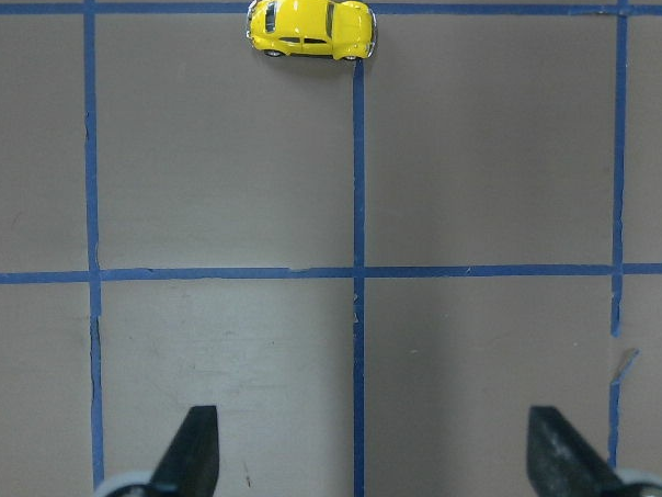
how much do i slide the jaws over and up or down so they're lined up on the car
Report lengths in cm. Return JSON. Positive means right and up.
=> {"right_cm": -3.7, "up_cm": 20.3}
